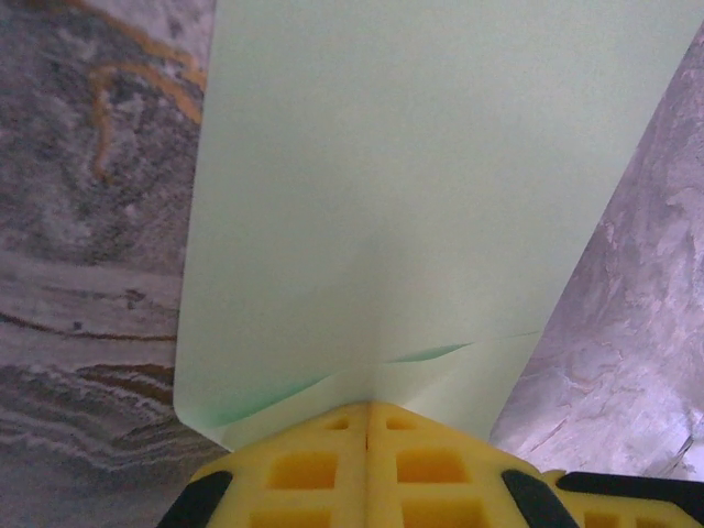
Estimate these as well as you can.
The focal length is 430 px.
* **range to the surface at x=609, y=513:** 4.0 in
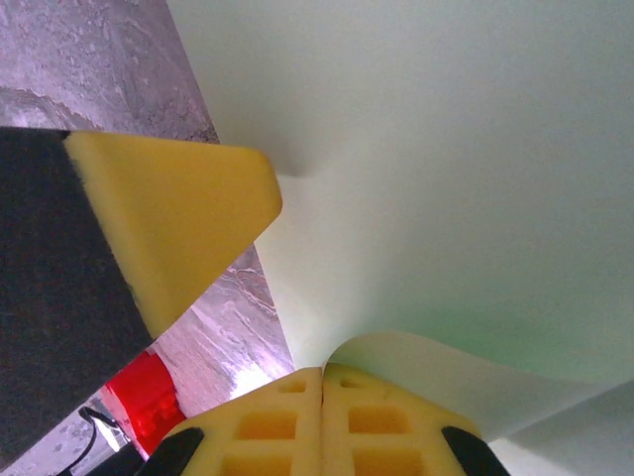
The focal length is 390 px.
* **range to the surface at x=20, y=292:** 2.2 in
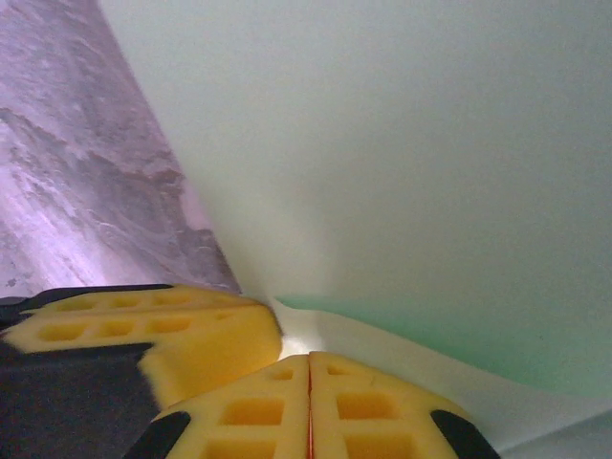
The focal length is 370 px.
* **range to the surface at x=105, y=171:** 5.5 in
